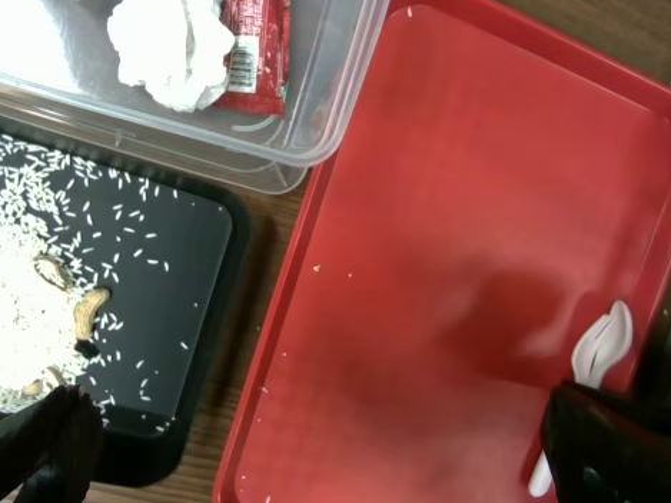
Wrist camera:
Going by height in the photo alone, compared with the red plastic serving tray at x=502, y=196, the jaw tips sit lower.
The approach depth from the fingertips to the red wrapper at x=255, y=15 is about 23.7cm.
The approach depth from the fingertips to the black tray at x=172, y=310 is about 18.2cm.
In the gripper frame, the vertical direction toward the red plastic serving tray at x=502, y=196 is down.
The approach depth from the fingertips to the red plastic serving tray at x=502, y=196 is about 25.4cm.
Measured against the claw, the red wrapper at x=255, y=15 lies left.
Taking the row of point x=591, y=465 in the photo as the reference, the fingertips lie above it.
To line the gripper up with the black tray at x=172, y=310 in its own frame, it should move 9.7cm left and 9.8cm down.
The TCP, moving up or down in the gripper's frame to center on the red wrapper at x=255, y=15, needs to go 7.6cm up.
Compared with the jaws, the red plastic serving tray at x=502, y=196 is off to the right.
